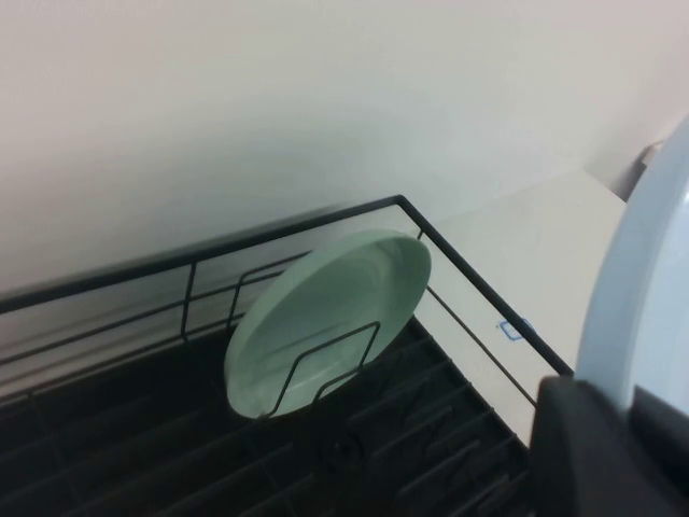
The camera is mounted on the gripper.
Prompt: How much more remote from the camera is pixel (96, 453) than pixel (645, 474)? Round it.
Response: 37 centimetres

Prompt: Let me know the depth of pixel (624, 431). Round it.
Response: 9 centimetres

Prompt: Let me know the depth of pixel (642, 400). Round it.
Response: 10 centimetres

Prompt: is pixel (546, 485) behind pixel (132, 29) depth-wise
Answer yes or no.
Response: No

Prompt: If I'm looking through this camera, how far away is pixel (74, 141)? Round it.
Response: 35 centimetres

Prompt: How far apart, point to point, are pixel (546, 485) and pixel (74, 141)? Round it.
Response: 32 centimetres

